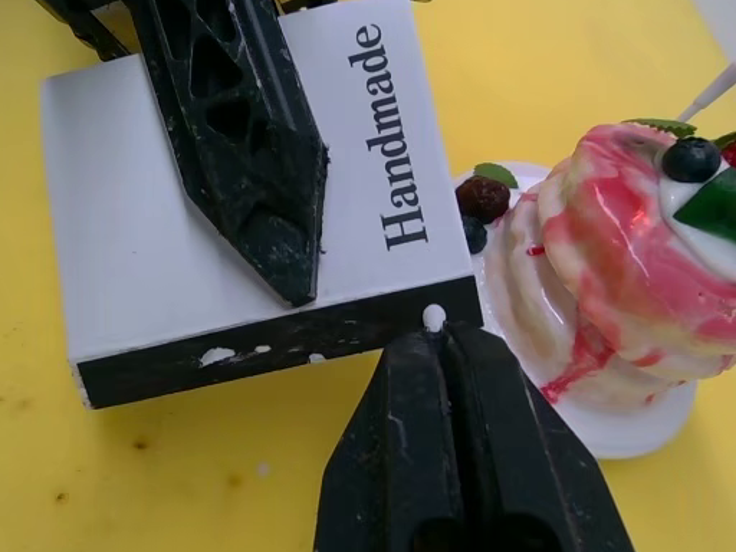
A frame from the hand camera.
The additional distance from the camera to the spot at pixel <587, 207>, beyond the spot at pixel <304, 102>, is 4.6 cm.
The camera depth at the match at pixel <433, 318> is 10.7 cm.
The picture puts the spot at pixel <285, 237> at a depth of 10.8 cm.
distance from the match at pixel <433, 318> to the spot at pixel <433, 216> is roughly 2.1 cm
